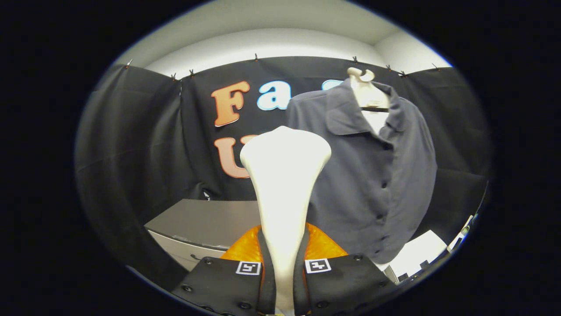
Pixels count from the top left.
Work out how far the dark grey button-up shirt located at <377, 166> is from the grey cabinet located at <210, 221>.
a) 77.8 centimeters
b) 52.0 centimeters
Answer: b
From this vantage point, how far off is the white garment steamer located at <284, 176>?
a) 7.0 centimeters
b) 3.9 centimeters
c) 22.3 centimeters
d) 12.5 centimeters
Answer: d
For this image, is the camera closer to the grey cabinet located at <210, 221> or not, when compared with the dark grey button-up shirt located at <377, 166>?
a) Yes
b) No
Answer: b
Is the camera closer to the spot at <365, 236> than to the spot at <380, 76>?
a) No
b) Yes
Answer: b
Estimate the distance that separates the spot at <349, 145> and the white garment steamer located at <284, 176>.
a) 10.1 centimeters
b) 20.5 centimeters
Answer: b
Compute the depth of the spot at <379, 203> in camera coordinates.
a) 9.1 centimeters
b) 18.8 centimeters
c) 13.1 centimeters
d) 27.1 centimeters
Answer: d
